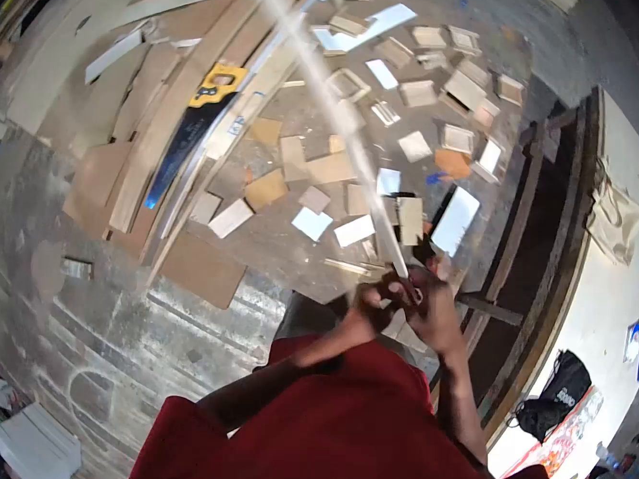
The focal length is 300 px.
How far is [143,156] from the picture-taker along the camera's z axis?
0.597m

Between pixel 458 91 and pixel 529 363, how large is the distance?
869 mm

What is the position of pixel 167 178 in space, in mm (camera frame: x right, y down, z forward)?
(-352, -146, 621)

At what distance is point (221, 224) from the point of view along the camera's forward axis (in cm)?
65.5

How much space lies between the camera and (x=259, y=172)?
678 millimetres

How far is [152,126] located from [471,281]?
4.828 feet

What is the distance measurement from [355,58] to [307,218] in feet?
1.504

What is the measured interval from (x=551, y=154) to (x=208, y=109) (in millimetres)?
1655

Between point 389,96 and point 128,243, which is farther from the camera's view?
point 128,243

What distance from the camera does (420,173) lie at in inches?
27.24

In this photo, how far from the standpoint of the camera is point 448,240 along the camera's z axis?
66.3cm

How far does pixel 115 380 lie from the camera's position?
1.227 m

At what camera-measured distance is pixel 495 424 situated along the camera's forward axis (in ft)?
2.377

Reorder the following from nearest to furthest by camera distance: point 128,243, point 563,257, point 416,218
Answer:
point 416,218 → point 563,257 → point 128,243

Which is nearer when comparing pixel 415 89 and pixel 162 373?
pixel 415 89

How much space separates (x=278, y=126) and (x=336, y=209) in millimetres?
244

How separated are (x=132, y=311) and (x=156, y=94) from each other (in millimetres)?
1138

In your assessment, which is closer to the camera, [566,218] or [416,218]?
[416,218]

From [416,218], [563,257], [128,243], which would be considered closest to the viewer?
[416,218]

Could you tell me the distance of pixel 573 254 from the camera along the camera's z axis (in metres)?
0.754

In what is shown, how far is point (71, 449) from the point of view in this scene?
37.85 inches

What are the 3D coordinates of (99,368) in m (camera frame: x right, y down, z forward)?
(-1.213, 0.686, 1.179)

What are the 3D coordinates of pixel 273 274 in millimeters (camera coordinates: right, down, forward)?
(-106, 79, 674)
